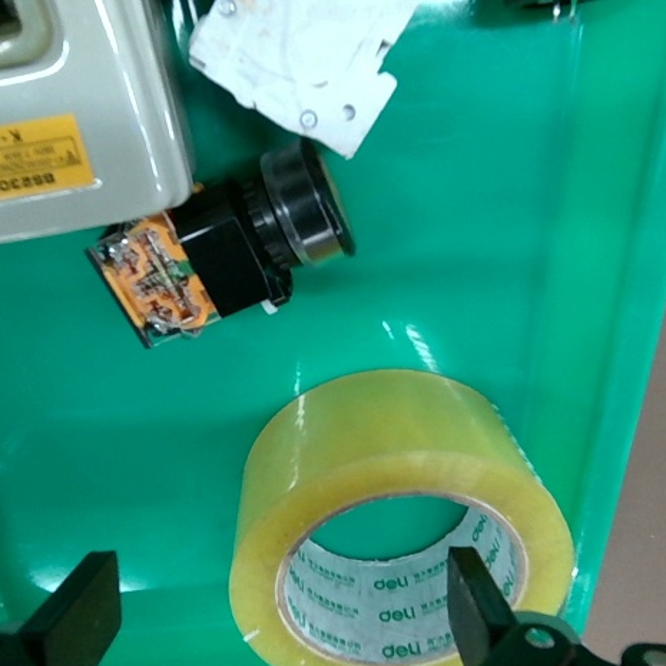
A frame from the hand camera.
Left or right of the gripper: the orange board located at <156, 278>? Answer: left
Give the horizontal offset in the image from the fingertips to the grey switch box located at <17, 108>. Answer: 5 cm left
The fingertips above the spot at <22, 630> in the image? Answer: yes
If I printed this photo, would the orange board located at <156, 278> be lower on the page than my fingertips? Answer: no
